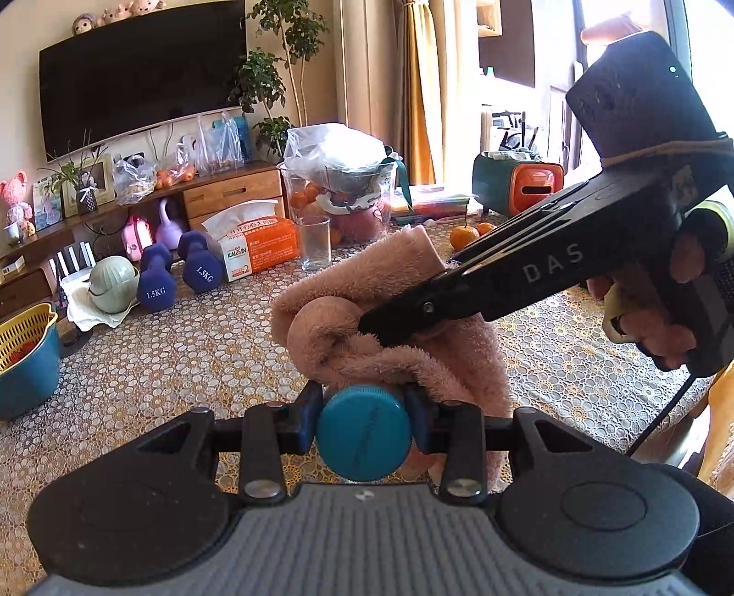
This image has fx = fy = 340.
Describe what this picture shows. A gripper holds a blue cap over a table with a patterned cover while a second, hand-held black gripper marked DAS holds a pink towel, with dumbbells, fruit, a sideboard and a wall-mounted TV in the background.
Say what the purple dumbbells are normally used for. Exercise and strength training
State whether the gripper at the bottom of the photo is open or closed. Closed around a blue cap
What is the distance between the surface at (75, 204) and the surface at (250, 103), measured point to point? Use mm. ~1076 millimetres
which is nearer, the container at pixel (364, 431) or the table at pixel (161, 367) the container
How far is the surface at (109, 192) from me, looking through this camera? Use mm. ~1393 millimetres
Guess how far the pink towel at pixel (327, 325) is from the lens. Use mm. ~148 millimetres
